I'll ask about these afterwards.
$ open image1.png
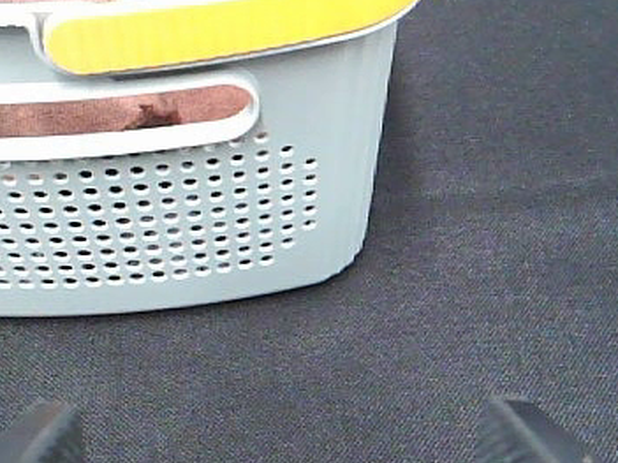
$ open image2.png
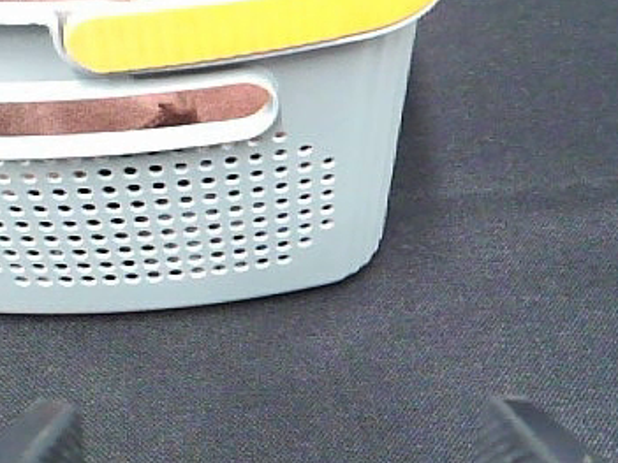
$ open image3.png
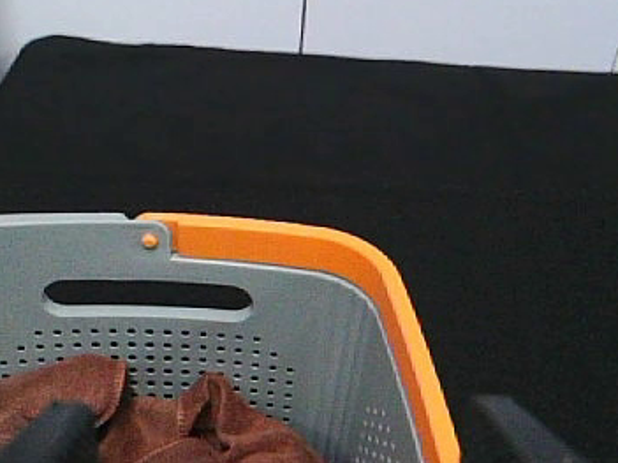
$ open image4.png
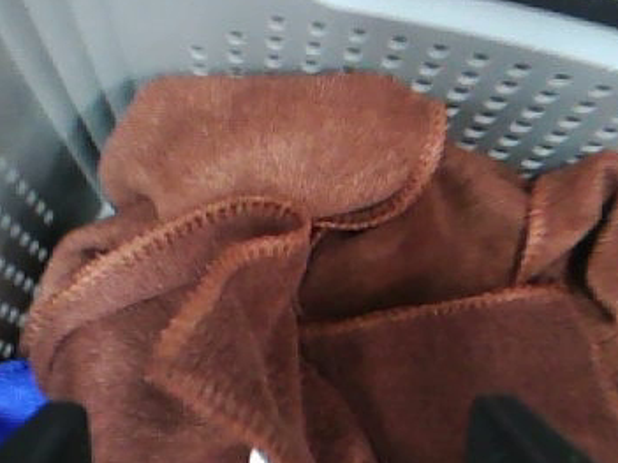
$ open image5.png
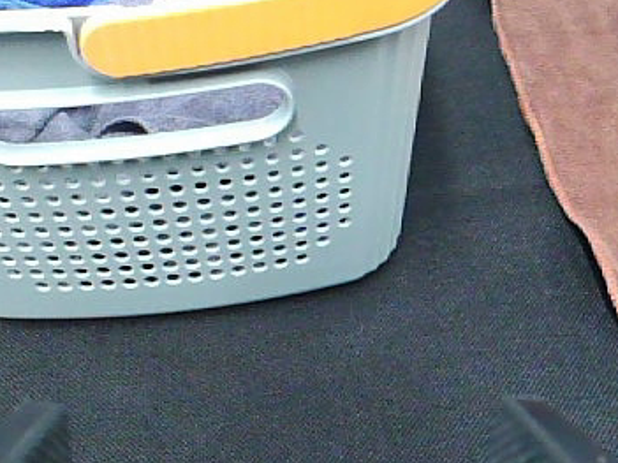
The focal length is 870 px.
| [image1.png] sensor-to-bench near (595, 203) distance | 47.9 centimetres |
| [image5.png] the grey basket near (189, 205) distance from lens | 36.7 centimetres |
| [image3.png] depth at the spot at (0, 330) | 47.6 centimetres |
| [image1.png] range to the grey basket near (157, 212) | 37.0 centimetres |
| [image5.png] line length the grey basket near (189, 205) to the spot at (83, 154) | 5.4 centimetres |
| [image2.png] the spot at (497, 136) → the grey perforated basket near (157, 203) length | 23.1 centimetres |
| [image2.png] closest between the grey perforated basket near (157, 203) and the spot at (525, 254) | The grey perforated basket near (157, 203) |
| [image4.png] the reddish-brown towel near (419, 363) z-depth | 24.3 centimetres |
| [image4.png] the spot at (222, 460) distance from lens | 21.3 centimetres |
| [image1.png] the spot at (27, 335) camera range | 42.3 centimetres |
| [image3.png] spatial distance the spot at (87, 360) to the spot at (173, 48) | 61.7 centimetres |
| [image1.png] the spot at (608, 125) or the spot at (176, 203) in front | The spot at (176, 203) |
